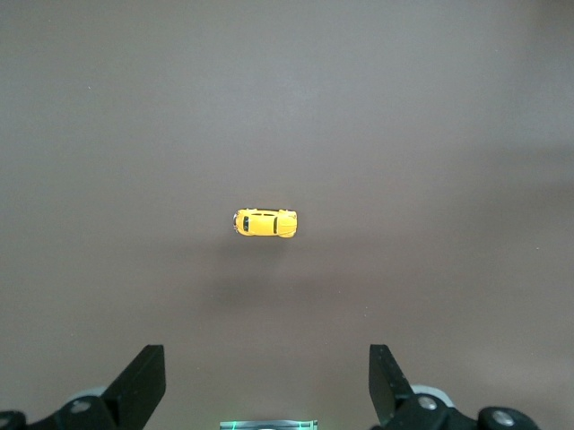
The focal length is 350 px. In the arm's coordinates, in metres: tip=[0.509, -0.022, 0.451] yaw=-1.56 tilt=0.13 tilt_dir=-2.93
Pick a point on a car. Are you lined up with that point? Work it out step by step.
Car: pixel (265, 223)
Spot straight below the gripper: (277, 199)
Offset right in the picture ≈ -0.021 m
Offset up in the picture ≈ -0.035 m
Picture right, in the arm's axes = (cos(yaw), sin(yaw)) = (cos(-1.56), sin(-1.56)) = (0.011, -1.000)
Picture up, in the arm's axes = (-sin(yaw), cos(yaw)) = (1.000, 0.011)
Move = offset right * picture right + offset up * picture up = -0.021 * (0.011, -1.000) + (-0.035) * (1.000, 0.011) = (-0.035, 0.021) m
Goal = tip + move = (0.509, -0.022) + (-0.035, 0.021) = (0.474, -0.001) m
Distance to move = sqrt((-0.035)^2 + 0.021^2) = 0.041 m
Lined up (within 0.02 m)? 0.041 >= 0.02, so no
